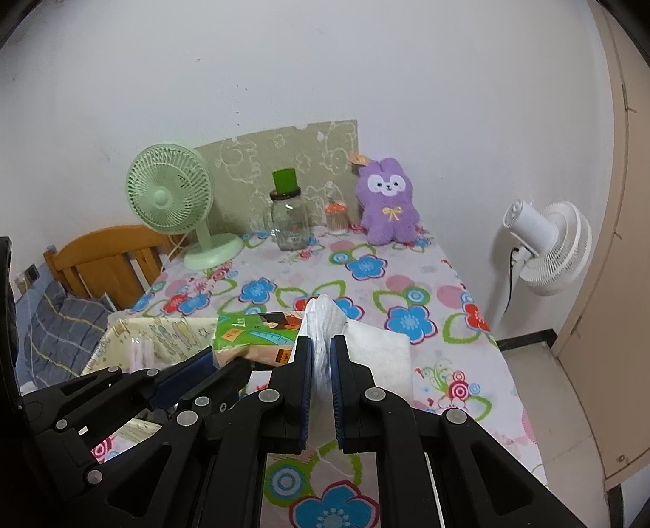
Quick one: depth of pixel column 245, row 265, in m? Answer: 0.584
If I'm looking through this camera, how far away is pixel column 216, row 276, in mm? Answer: 560
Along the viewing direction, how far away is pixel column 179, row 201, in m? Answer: 0.467
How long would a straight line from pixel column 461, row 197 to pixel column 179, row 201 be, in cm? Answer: 72.4
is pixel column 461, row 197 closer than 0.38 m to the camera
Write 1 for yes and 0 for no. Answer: 0
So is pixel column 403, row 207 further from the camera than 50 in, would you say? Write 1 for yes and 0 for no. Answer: 0
